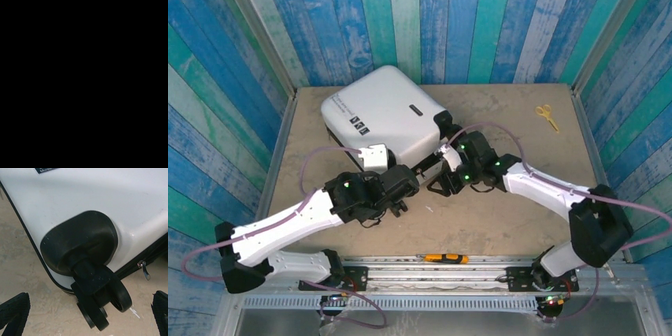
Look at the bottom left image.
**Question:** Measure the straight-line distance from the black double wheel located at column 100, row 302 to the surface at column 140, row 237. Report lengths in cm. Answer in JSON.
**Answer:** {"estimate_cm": 8}

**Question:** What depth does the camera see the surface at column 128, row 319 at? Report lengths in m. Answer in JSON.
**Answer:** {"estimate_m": 0.30}

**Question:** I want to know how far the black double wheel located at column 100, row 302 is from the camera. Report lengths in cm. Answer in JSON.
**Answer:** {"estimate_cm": 13}

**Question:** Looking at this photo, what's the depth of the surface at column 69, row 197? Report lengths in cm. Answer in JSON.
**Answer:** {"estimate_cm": 15}

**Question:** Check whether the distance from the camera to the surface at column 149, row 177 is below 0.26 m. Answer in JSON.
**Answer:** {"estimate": true}

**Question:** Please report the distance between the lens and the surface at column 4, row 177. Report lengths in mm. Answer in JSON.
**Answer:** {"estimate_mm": 168}

